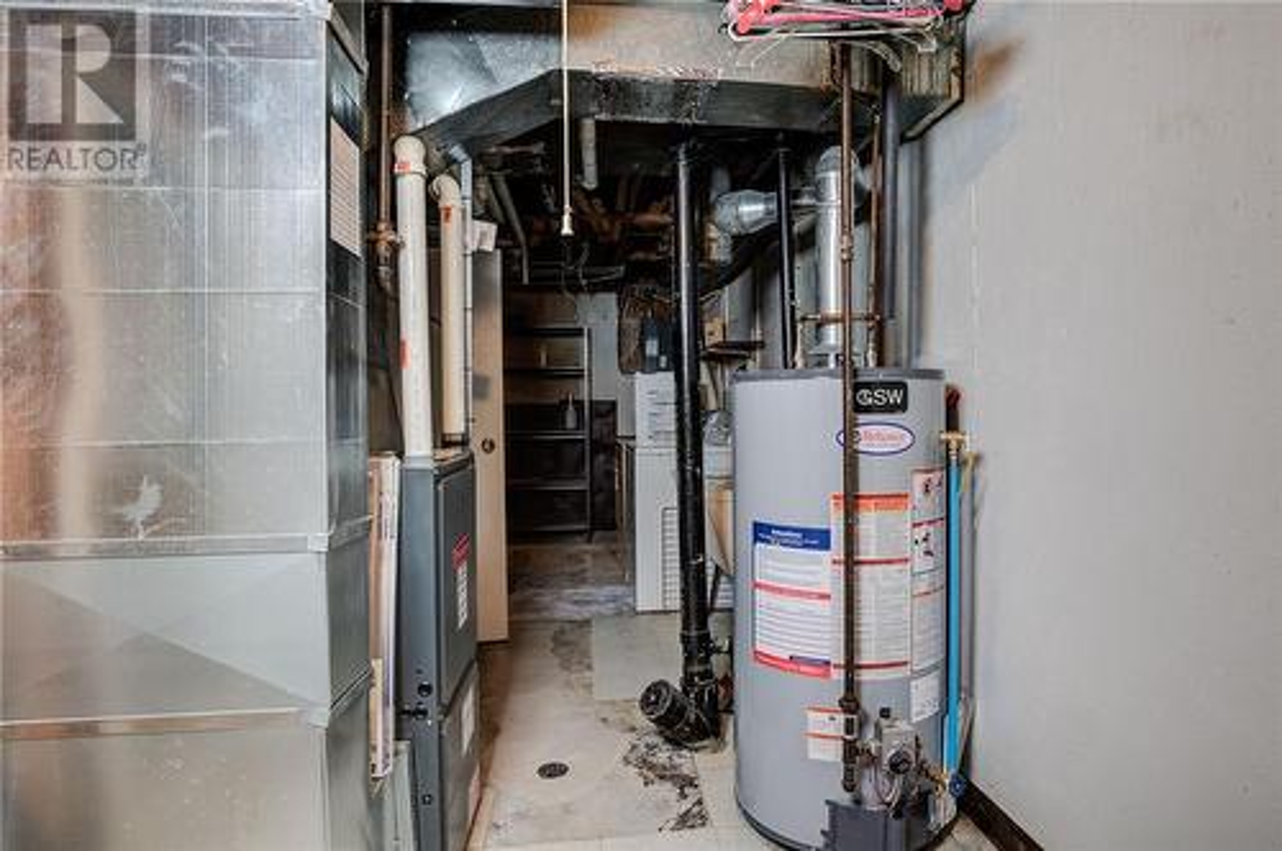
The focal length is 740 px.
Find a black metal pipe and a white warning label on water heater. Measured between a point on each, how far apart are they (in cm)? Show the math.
Black metal pipe: pixel (849, 444), depth ≈ 159.8 cm
White warning label on water heater: pixel (875, 585), depth ≈ 163.5 cm
Offset across the image ≈ 32.0 cm
Depth offset = 163.5 - 159.8 = 3.7 cm
Total distance = √(offset across the image² + depth offset²) = √(32.0² + 3.7²) = 32.2 cm
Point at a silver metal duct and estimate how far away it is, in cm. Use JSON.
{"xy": [642, 73], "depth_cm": 172.1}
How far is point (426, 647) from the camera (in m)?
1.594
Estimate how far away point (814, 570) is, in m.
1.643
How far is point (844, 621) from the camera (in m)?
1.603
